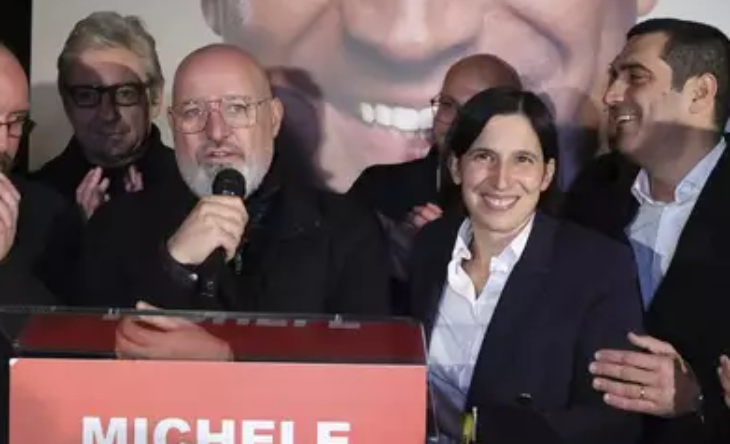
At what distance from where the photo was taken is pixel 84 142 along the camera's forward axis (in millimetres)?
3651

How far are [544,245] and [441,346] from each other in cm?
29

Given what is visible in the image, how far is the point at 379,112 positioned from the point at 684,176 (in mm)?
1117

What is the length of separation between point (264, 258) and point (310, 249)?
4.0 inches

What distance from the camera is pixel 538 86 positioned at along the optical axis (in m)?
3.68

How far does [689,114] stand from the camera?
2.94m

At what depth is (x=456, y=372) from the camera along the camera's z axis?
2463 mm

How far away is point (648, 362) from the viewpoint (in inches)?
90.3

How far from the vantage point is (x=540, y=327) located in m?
2.41

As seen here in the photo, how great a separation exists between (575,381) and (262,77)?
3.44ft

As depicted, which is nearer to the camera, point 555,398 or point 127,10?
point 555,398

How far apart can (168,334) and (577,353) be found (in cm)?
119

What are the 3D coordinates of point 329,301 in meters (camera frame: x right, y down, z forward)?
(-0.08, 0.17, 2.64)

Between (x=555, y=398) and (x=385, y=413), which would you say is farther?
(x=555, y=398)

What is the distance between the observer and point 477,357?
8.00ft

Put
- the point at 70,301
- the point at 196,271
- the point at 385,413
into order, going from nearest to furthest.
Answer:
the point at 385,413 < the point at 196,271 < the point at 70,301

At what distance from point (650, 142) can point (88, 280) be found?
134 centimetres

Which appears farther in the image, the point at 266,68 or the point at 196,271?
the point at 266,68

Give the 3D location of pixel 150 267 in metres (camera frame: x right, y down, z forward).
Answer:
(-0.45, 0.10, 2.65)

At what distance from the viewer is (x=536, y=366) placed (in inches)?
94.0

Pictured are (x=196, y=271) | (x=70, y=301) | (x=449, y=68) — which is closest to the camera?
(x=196, y=271)

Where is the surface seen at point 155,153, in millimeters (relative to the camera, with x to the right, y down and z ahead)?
(-587, -191, 3542)

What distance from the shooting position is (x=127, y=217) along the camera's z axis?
9.35ft
